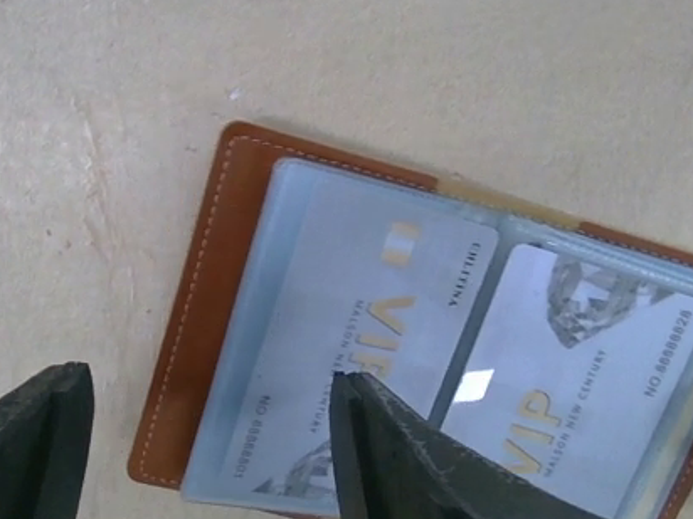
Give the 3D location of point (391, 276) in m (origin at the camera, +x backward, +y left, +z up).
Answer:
(-0.187, -0.011, -0.004)

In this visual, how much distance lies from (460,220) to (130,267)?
92mm

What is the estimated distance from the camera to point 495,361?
0.20 m

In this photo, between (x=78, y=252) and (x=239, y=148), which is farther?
(x=78, y=252)

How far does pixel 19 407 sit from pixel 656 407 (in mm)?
168

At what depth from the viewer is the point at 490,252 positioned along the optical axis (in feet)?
0.64

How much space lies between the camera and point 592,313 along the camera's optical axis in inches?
7.89

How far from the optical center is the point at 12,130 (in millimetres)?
192

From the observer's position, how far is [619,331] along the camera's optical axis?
7.96 inches

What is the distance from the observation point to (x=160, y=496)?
0.22 meters

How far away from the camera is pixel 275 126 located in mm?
198

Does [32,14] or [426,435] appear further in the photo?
[32,14]

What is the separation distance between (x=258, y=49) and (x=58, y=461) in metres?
0.12

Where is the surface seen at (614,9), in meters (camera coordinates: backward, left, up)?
(-0.199, -0.069, 0.065)

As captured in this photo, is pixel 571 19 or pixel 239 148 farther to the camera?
pixel 571 19

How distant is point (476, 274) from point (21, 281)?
0.419ft

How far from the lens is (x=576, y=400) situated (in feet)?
0.67

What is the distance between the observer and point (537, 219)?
20.8cm

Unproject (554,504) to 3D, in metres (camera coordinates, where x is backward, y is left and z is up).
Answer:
(-0.083, -0.022, -0.027)

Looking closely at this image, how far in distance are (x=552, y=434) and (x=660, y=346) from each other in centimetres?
3.6

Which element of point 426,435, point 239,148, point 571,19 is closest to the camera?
point 426,435

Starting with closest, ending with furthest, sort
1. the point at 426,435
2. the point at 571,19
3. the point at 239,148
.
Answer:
1. the point at 426,435
2. the point at 239,148
3. the point at 571,19

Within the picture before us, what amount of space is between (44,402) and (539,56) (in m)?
0.15
